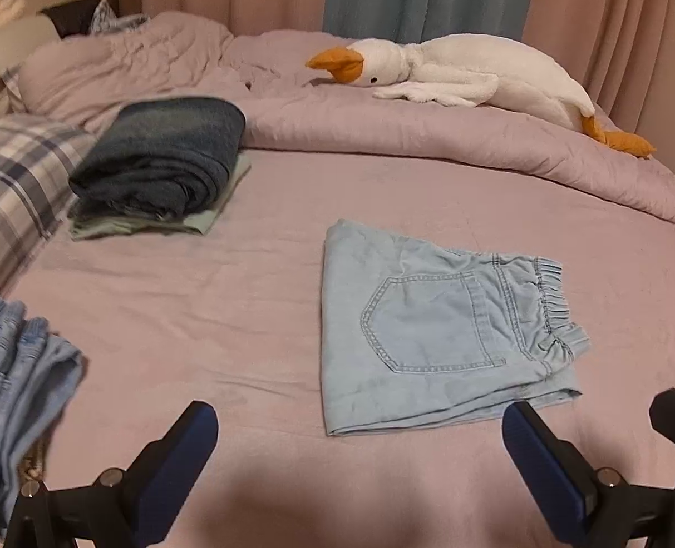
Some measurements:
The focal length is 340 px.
The surface at column 310, row 337 or the surface at column 419, row 114: which one is farther away from the camera? -> surface at column 419, row 114
How far would I have to move to get from the surface at column 439, row 289 to the surface at column 403, row 409 in a straight line, in cm? -> 11.4
I'd like the distance from the camera to the surface at column 539, row 200. Report lengths in cm. -> 44.2
depth of the surface at column 439, row 289
Report lengths in cm. -> 28.8
distance from camera to the surface at column 149, row 487, in cm? -> 6.0
From where the camera stands, is the surface at column 403, row 409 or the surface at column 84, row 276 closer? -> surface at column 403, row 409
